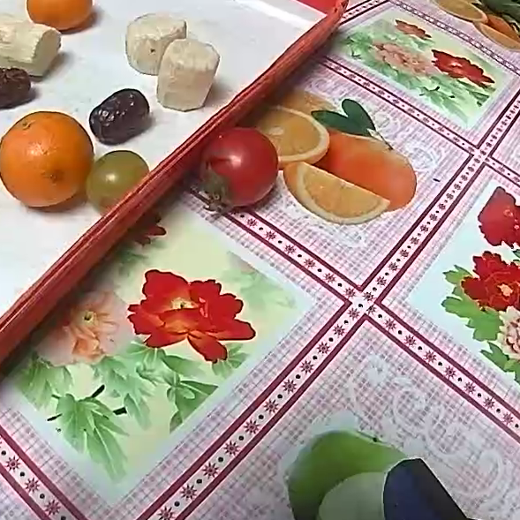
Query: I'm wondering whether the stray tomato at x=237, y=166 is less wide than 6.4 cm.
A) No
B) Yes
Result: B) Yes
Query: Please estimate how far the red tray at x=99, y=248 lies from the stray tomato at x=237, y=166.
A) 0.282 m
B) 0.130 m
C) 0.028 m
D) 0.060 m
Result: D) 0.060 m
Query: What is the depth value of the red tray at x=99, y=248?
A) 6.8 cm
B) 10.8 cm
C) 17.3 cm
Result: C) 17.3 cm
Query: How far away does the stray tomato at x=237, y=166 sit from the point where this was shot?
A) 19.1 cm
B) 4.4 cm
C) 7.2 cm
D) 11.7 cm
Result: A) 19.1 cm
